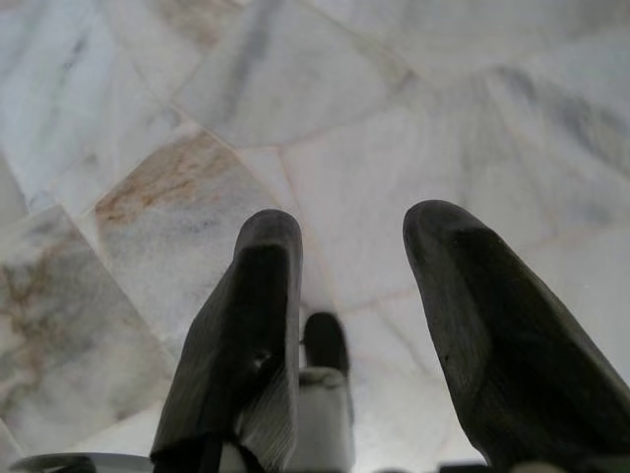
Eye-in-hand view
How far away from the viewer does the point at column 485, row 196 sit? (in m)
0.675 m
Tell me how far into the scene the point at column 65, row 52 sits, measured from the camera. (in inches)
33.5 in
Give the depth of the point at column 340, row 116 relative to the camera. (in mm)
727 mm
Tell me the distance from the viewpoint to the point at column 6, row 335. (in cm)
74.4 cm
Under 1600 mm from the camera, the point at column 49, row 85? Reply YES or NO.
YES
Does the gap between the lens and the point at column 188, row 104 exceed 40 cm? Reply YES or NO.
YES
